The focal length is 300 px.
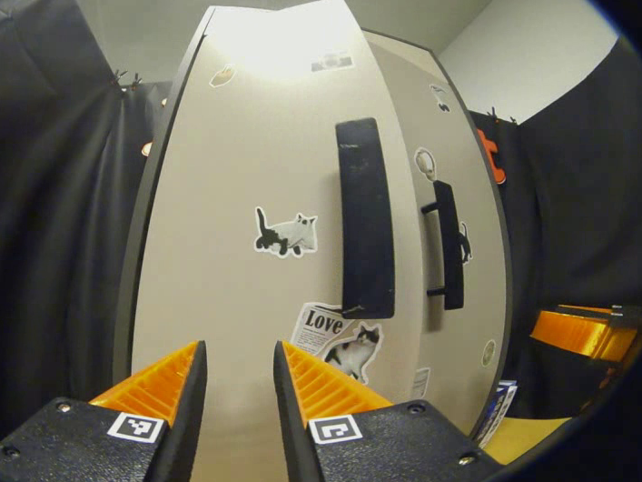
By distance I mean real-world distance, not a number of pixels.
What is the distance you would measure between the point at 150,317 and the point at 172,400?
16.4 cm

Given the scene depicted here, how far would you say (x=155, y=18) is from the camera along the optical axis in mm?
1160

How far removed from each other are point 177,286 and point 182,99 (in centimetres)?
25.8

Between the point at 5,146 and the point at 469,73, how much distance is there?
235.9 cm

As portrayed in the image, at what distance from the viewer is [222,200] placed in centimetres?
25.3

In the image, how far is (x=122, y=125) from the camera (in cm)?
75.4

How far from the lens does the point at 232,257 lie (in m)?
0.240

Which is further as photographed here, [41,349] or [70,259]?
[70,259]

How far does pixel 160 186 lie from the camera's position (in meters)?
0.254

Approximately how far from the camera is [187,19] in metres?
1.239

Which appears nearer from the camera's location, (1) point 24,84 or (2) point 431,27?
(1) point 24,84

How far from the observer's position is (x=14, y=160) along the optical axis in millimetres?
330

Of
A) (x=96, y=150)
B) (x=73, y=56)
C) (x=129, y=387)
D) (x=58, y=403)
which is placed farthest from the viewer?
(x=96, y=150)

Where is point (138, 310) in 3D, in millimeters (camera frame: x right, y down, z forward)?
(-159, 77, 219)

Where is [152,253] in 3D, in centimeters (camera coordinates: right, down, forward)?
(-15.4, 1.6, 23.5)

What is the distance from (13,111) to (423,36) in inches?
91.78

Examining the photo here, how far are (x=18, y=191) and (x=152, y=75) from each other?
0.892m

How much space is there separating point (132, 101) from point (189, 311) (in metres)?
1.032

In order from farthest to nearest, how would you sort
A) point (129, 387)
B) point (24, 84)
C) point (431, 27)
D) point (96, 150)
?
point (431, 27), point (96, 150), point (24, 84), point (129, 387)

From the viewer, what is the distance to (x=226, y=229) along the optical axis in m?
0.246

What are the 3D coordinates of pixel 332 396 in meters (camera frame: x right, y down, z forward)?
(0.009, 0.070, 0.101)

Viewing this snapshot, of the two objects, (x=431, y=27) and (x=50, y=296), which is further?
(x=431, y=27)

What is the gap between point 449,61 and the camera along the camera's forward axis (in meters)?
1.655
